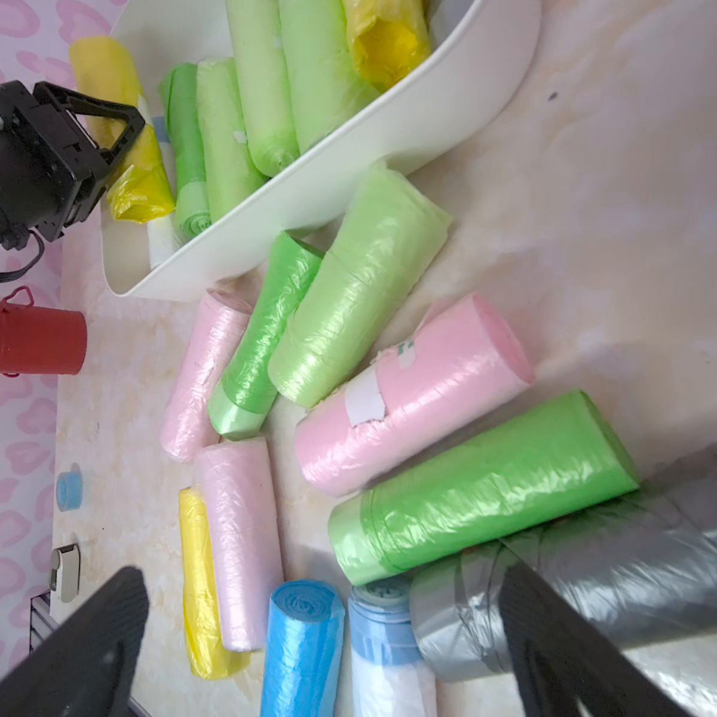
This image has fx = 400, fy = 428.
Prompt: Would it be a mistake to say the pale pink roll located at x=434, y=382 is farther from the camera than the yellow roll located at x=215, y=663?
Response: yes

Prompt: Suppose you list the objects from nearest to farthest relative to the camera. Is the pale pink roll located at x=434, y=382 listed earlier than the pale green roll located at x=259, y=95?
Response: yes

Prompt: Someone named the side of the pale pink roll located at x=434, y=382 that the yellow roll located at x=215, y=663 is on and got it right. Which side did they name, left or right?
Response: left

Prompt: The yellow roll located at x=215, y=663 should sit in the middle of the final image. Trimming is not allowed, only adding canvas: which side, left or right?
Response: left

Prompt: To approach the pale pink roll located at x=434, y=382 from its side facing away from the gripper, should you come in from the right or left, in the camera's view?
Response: right

